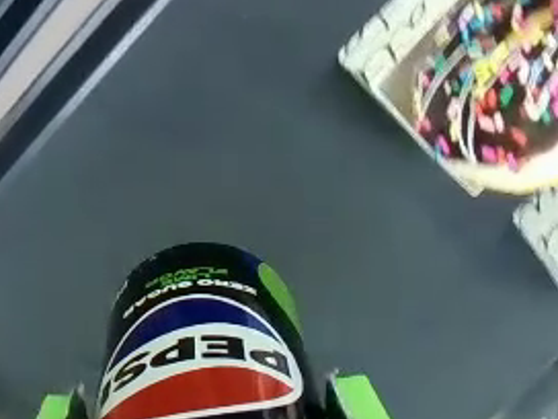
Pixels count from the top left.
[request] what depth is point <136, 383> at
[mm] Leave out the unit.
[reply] 138
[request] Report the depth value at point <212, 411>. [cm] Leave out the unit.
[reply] 12.5
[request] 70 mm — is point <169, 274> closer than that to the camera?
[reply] No.
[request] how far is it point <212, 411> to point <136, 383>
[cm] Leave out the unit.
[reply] 2.0
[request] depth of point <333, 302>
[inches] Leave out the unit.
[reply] 12.2
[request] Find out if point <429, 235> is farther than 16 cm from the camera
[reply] Yes.
